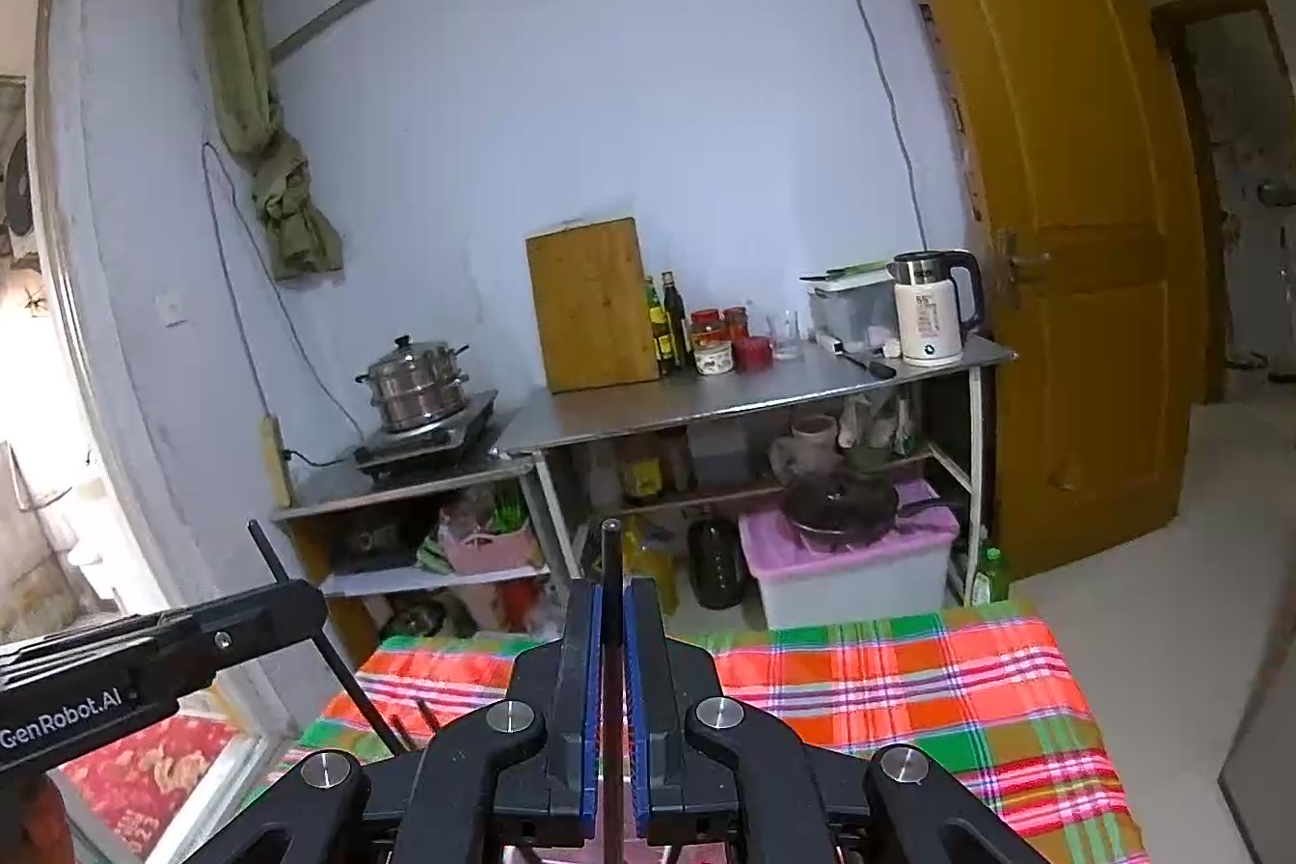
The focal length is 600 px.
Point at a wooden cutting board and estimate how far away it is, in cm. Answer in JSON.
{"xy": [585, 269], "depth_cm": 154.4}
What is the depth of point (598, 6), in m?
1.32
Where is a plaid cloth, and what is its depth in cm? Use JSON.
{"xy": [976, 687], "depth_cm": 40.3}
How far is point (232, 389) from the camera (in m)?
1.28
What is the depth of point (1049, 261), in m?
1.08
